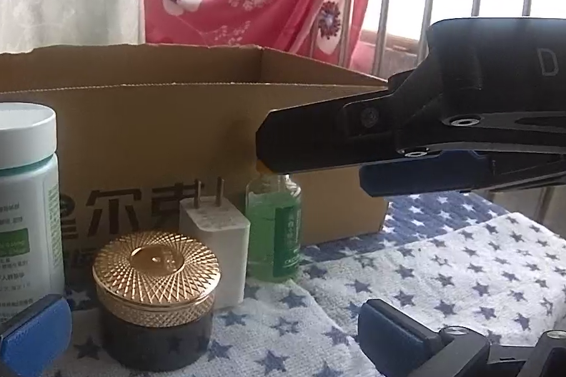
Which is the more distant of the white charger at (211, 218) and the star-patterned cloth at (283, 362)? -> white charger
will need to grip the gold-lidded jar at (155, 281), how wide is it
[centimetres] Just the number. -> 4.8
